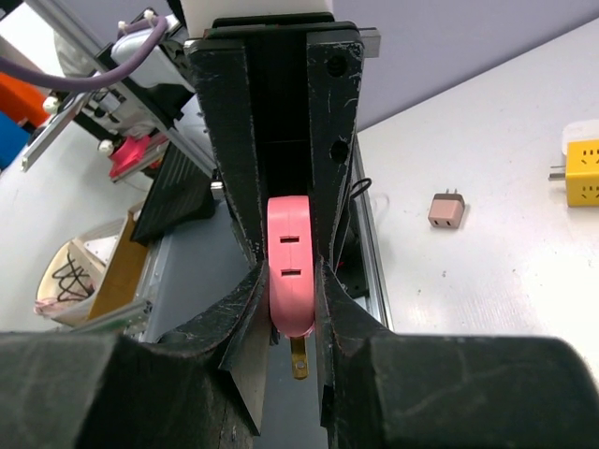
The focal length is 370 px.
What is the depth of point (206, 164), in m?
0.793
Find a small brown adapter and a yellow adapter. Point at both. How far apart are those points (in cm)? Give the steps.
Small brown adapter: at (447, 210), depth ≈ 52.6 cm
Yellow adapter: at (585, 173), depth ≈ 41.5 cm
Offset across the image ≈ 12.3 cm
Depth offset = 52.6 - 41.5 = 11.1 cm
Distance = sqrt(offset across the image^2 + depth offset^2) = sqrt(12.3^2 + 11.1^2) = 16.6 cm
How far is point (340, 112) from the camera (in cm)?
14.4
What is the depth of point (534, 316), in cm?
41.1
